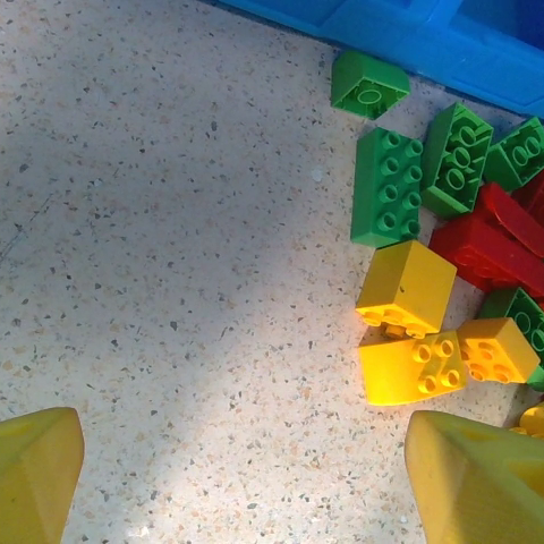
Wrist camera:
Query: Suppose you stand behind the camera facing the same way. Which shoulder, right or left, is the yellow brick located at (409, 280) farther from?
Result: Left
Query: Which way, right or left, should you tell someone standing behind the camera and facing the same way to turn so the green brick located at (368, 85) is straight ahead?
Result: Right
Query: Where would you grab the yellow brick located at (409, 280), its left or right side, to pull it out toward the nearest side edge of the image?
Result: Right
